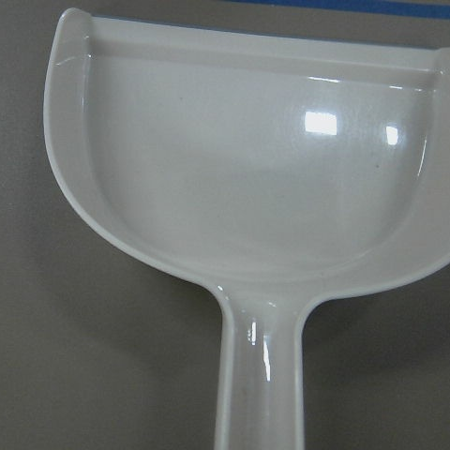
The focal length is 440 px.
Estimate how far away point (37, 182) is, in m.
0.253
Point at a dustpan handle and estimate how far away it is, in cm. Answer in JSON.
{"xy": [260, 397], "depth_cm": 16.7}
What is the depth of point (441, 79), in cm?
26.2
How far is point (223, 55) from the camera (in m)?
0.266
